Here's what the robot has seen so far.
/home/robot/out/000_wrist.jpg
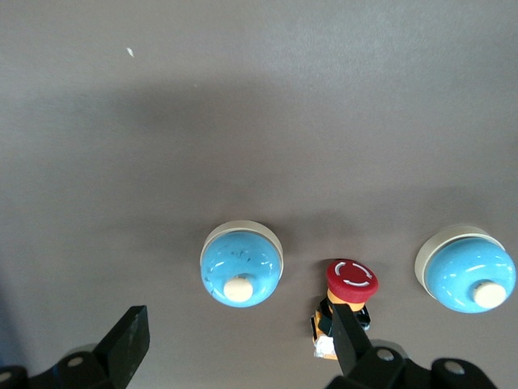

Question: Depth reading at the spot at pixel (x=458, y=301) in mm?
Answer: 222

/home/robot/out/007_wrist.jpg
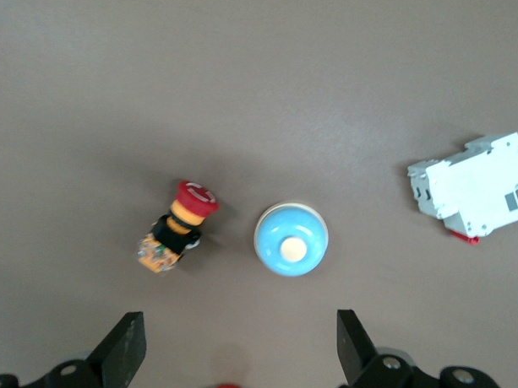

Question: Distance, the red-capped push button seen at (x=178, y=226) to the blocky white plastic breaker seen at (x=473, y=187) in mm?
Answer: 236

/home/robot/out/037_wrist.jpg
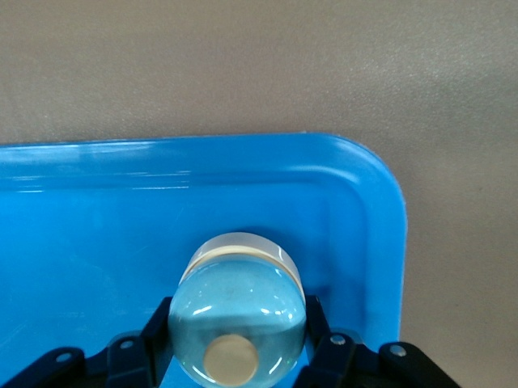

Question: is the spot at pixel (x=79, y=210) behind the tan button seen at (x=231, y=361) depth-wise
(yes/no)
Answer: yes

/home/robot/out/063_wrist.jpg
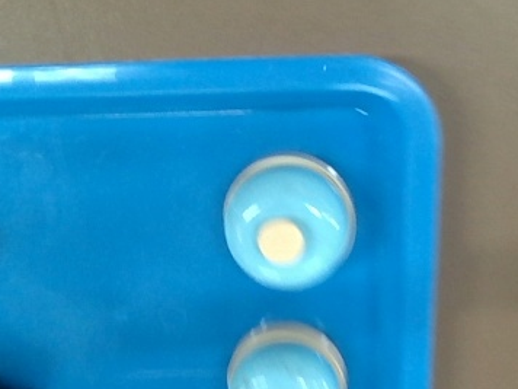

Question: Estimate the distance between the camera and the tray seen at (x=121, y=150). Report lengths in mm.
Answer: 296

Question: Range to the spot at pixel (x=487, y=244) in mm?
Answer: 276

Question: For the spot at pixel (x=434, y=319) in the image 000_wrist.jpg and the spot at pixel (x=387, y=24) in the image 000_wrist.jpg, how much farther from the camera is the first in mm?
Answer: 78

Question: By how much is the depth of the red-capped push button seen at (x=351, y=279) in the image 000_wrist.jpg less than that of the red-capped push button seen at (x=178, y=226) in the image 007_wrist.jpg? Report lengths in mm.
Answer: 42

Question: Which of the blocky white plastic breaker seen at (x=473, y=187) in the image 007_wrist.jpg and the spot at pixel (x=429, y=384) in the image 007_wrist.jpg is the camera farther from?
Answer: blocky white plastic breaker seen at (x=473, y=187) in the image 007_wrist.jpg

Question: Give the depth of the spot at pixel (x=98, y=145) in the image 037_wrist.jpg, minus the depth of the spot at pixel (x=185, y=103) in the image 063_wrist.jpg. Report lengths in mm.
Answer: -157

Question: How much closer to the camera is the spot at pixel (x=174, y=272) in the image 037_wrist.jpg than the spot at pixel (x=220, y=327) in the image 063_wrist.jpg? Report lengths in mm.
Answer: 146

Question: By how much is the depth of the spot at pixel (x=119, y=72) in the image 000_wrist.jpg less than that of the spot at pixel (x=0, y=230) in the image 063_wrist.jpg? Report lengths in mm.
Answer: 113

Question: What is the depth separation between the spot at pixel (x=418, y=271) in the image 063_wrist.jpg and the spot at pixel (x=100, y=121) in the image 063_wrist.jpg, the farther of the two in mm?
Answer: 40

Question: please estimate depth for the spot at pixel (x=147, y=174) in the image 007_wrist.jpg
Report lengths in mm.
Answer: 292

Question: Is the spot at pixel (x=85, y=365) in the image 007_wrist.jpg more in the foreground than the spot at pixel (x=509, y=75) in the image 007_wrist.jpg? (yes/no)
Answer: yes

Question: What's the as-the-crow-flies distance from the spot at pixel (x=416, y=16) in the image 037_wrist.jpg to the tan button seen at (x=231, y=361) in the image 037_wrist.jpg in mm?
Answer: 155

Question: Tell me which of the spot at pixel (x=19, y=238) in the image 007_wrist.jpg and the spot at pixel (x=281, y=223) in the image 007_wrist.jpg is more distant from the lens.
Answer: spot at pixel (x=19, y=238) in the image 007_wrist.jpg

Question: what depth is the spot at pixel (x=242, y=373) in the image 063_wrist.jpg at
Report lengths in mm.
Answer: 284

